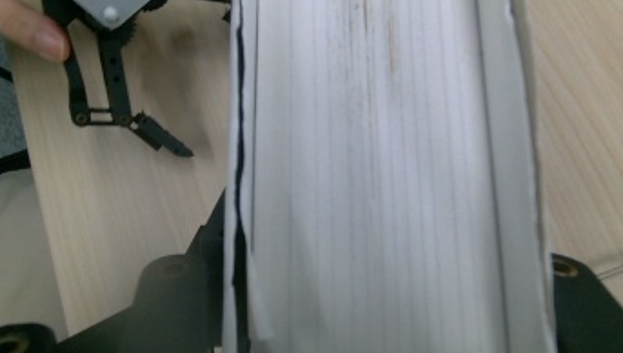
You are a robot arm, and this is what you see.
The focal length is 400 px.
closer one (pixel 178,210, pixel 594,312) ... Pixel 594,312.
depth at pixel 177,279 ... 7.1 cm.
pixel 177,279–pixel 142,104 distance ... 24.2 cm.
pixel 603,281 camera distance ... 24.6 cm.
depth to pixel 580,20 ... 28.4 cm.
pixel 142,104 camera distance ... 28.1 cm.
